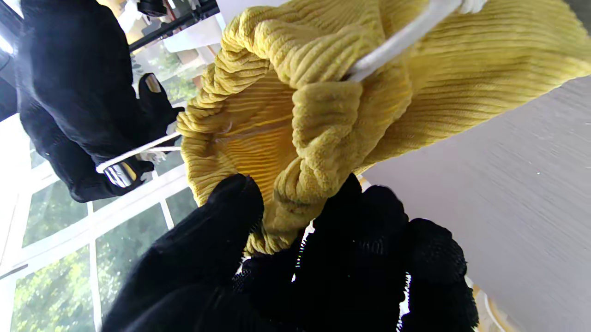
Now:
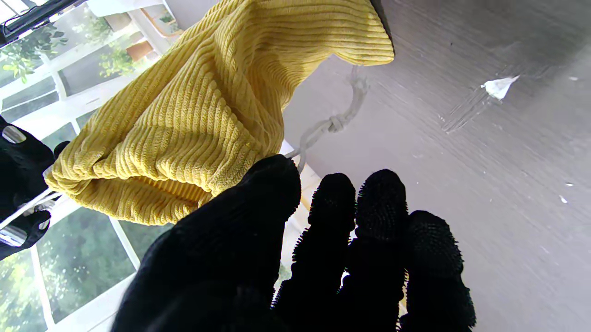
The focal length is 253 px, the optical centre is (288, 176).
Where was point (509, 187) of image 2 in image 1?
out of view
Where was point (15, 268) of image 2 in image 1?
[72, 268]
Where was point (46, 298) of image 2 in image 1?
[98, 299]
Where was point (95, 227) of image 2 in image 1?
[152, 232]
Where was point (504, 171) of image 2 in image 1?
out of view
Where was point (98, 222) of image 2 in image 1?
[156, 226]
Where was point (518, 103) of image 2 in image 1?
out of view
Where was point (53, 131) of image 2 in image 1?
hidden
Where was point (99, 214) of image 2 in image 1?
[158, 219]
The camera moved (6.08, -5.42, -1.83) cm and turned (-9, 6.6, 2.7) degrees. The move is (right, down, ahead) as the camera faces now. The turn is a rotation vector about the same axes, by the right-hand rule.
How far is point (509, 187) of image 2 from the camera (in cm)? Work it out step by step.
Match in image 1: out of view, so can't triangulate
Depth ≈ 17.5 cm
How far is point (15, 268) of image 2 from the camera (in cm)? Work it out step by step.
Match in image 1: (72, 268)
Lens distortion: too large to triangulate
Depth ≈ 47.2 cm
